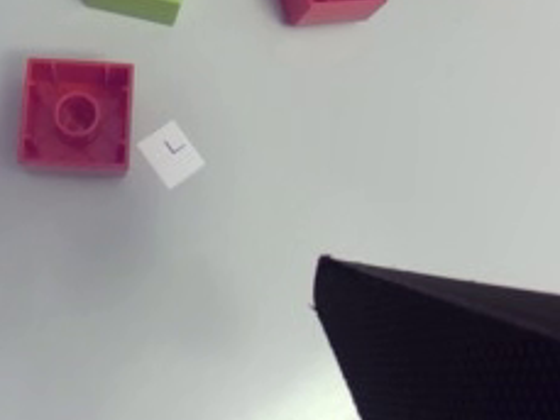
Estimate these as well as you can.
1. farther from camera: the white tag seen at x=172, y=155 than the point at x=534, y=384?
Yes
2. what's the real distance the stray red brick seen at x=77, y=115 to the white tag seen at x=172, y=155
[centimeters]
3.4
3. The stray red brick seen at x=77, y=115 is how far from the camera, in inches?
6.3
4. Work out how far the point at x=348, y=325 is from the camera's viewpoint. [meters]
0.106
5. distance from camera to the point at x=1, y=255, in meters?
0.158
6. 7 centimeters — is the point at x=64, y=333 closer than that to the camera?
No
